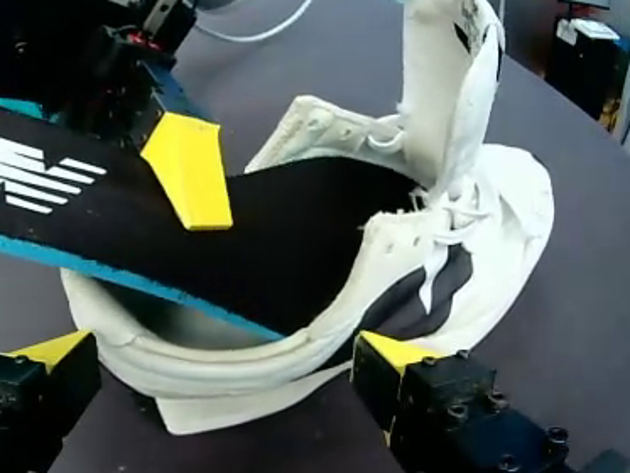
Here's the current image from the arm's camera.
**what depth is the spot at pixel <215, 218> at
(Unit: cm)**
11.5cm

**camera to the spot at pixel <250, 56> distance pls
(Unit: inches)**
18.1in

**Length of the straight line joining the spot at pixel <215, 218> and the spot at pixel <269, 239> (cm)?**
2.3cm

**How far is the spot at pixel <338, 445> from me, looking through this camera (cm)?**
16.4cm

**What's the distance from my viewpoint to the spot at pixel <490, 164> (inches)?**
7.3in

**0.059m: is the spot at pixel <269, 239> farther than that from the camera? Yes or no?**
Yes

